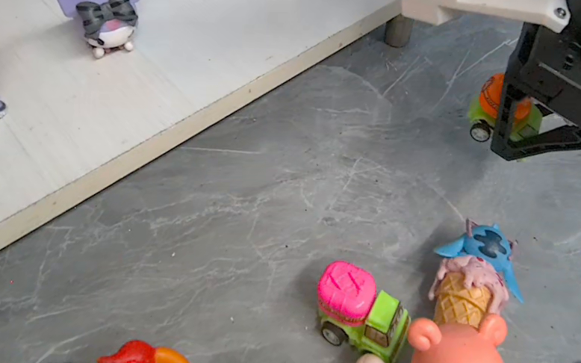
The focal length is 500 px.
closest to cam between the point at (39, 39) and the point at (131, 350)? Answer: the point at (131, 350)
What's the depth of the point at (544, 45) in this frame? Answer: 23.0 centimeters
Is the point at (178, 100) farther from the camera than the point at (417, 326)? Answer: yes
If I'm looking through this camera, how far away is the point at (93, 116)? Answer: 28.5 centimeters
